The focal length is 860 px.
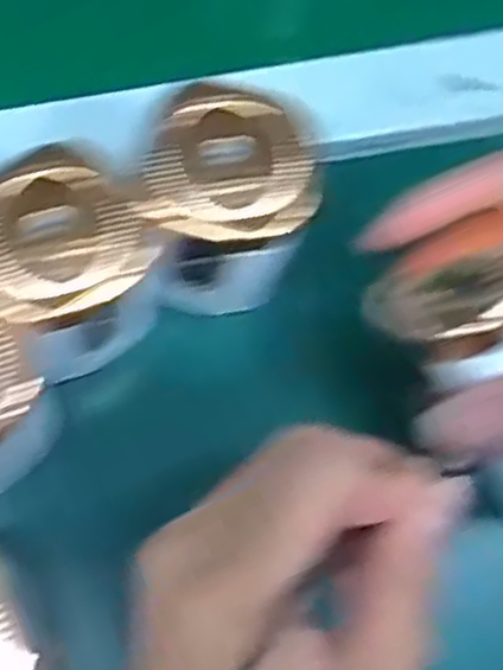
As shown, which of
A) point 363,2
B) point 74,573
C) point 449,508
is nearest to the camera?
point 449,508

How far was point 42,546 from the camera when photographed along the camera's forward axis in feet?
0.959

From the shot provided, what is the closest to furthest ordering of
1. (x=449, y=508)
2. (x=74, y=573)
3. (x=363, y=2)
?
(x=449, y=508), (x=74, y=573), (x=363, y=2)

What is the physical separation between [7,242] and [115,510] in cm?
10.8

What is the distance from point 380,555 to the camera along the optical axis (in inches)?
9.16

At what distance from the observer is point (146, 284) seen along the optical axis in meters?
0.316

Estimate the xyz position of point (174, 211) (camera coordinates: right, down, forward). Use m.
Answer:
(-0.023, -0.037, 0.256)

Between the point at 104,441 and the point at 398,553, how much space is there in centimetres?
11.6

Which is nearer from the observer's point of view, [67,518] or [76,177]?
[76,177]

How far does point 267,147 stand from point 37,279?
0.081 m

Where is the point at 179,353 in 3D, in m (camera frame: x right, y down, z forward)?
(-0.027, 0.007, 0.319)

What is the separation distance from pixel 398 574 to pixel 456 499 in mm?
25

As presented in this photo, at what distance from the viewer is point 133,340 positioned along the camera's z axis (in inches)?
12.41

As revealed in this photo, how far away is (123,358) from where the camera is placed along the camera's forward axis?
31.4cm

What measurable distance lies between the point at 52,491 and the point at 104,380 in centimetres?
4.3

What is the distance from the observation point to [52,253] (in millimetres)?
249

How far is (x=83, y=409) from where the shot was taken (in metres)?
0.307

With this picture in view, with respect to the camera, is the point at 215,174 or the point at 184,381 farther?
the point at 184,381

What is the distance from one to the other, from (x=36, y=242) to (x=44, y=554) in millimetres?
110

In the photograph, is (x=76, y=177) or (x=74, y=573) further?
(x=74, y=573)

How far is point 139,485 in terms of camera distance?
309mm

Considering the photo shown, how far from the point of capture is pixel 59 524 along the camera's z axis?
0.973 feet

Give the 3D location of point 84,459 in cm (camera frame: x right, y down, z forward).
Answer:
(-5.9, 4.4, 30.4)
